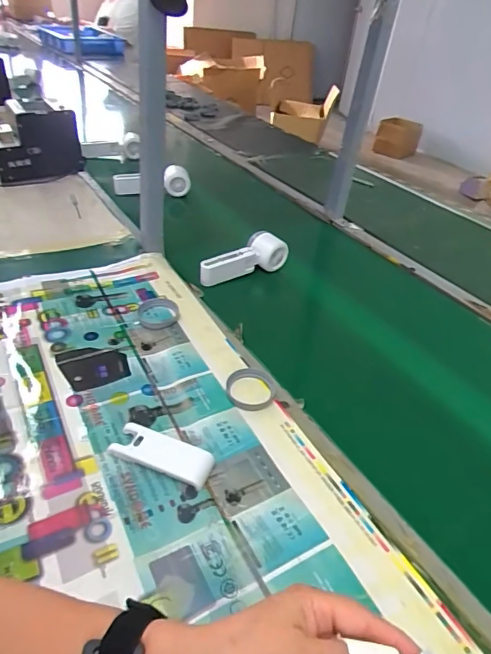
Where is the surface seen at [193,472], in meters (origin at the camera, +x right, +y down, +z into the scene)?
(-0.051, 0.142, 0.464)

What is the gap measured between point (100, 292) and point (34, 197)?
41.4cm

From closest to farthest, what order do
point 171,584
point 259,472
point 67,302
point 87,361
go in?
point 171,584 → point 259,472 → point 87,361 → point 67,302

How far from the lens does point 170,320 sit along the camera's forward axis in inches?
25.90

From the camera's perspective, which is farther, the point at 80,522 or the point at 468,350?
the point at 468,350

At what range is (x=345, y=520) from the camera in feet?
1.467

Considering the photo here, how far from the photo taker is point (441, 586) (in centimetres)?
41.3

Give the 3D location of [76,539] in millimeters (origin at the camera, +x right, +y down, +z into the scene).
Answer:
(-143, 179, 402)

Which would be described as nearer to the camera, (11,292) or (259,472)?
(259,472)

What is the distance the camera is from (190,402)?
551mm

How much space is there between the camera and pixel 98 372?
22.35 inches

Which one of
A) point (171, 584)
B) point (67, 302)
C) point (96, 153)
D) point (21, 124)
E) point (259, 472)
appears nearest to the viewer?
point (171, 584)

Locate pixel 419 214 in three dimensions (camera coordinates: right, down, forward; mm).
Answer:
(405, -264, 1088)

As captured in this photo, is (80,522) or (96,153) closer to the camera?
(80,522)

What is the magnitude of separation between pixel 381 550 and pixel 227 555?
0.137 meters

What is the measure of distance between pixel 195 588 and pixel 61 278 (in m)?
0.499

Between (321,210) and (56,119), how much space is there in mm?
611

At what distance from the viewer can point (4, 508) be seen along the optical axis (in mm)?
416

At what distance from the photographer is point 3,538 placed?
0.397 meters

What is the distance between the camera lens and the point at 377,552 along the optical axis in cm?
42.6

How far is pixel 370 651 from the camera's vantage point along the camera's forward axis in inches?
11.15

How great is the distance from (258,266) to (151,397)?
0.354 metres

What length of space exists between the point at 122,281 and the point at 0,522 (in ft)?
1.319
